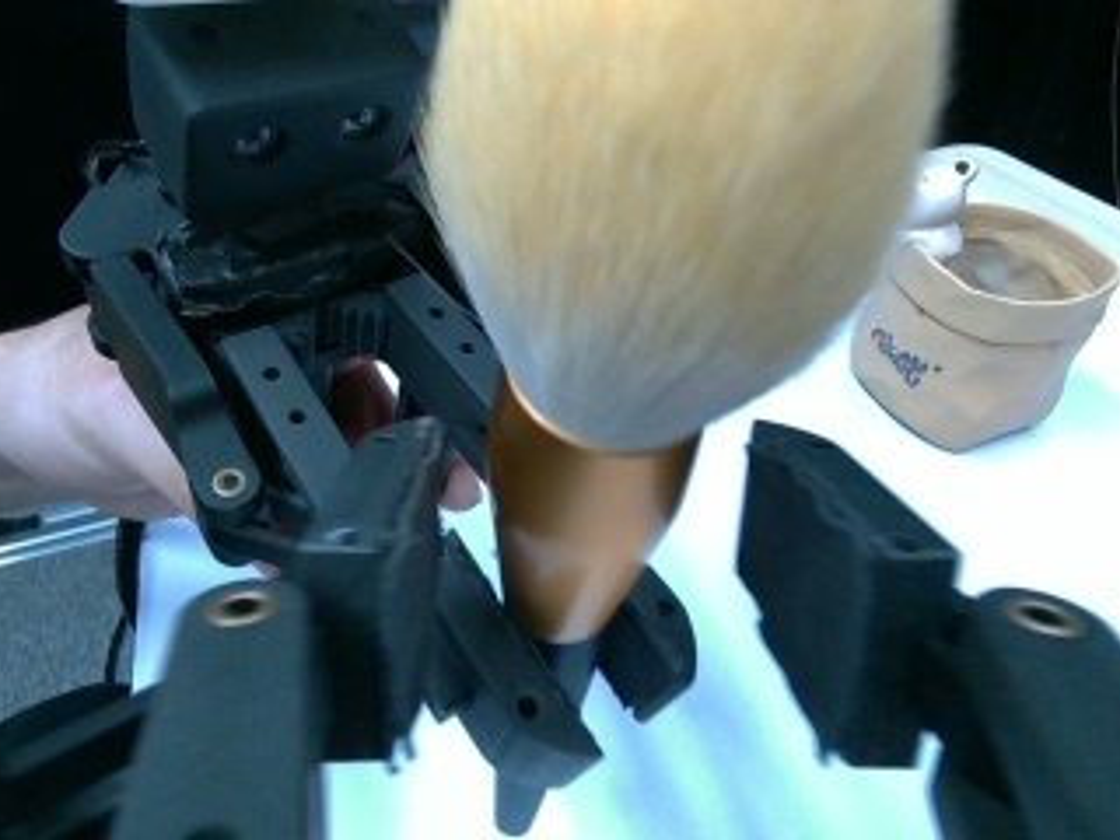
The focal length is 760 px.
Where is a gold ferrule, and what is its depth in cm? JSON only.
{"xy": [586, 498], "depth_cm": 7.8}
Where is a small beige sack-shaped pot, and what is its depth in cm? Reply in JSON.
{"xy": [974, 327], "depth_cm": 28.3}
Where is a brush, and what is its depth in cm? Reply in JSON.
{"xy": [673, 145], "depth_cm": 5.3}
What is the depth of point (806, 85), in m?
0.05
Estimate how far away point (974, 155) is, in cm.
56.4
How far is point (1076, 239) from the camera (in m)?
0.30
